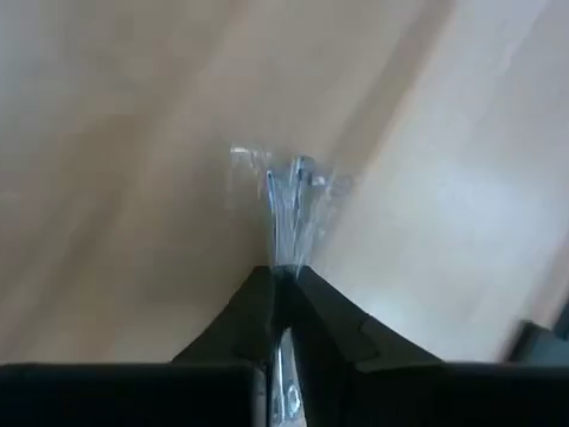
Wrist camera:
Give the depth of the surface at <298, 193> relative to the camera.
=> 114 mm.
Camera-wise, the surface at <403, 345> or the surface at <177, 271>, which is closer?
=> The surface at <403, 345>.
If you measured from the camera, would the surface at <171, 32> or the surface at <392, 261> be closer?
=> The surface at <171, 32>.
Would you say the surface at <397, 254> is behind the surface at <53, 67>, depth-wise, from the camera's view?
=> Yes.
